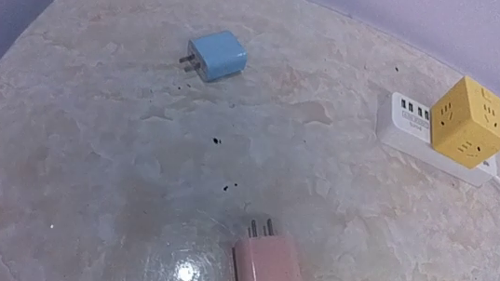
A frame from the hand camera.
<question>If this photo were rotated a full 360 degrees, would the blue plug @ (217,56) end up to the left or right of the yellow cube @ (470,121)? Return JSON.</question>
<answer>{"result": "left"}</answer>
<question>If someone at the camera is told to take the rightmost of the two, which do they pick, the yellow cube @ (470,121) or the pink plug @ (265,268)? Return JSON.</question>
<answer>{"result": "the yellow cube"}</answer>
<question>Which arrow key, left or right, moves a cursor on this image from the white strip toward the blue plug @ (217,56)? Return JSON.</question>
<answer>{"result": "left"}</answer>
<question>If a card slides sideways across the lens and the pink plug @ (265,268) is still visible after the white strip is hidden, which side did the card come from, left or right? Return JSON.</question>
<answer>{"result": "right"}</answer>
